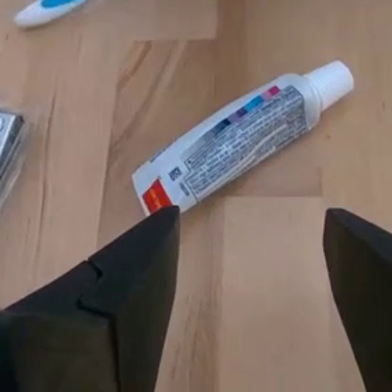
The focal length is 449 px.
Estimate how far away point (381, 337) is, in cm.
7.8
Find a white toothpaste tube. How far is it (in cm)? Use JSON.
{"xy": [237, 136], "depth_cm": 17.2}
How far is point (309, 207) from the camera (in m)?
0.182
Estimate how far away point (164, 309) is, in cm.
8.7
